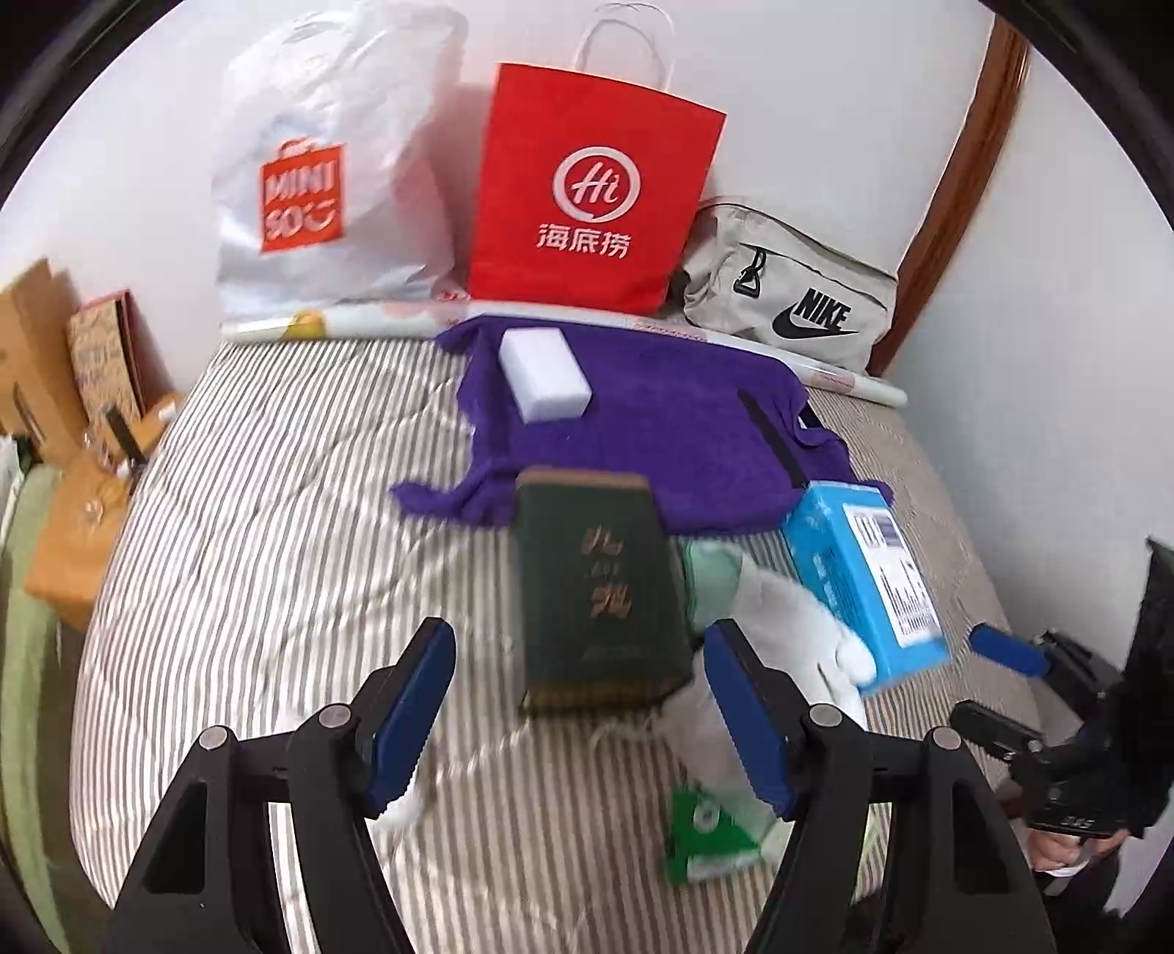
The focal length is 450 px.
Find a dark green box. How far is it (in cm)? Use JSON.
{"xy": [599, 595], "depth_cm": 20.5}
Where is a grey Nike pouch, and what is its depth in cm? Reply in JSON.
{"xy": [793, 294], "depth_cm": 45.7}
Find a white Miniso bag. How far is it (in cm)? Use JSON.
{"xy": [316, 184], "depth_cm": 25.2}
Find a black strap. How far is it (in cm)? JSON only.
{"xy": [771, 441], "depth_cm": 40.9}
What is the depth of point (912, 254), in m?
0.538
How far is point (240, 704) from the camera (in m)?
0.179
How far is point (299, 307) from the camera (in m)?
0.336
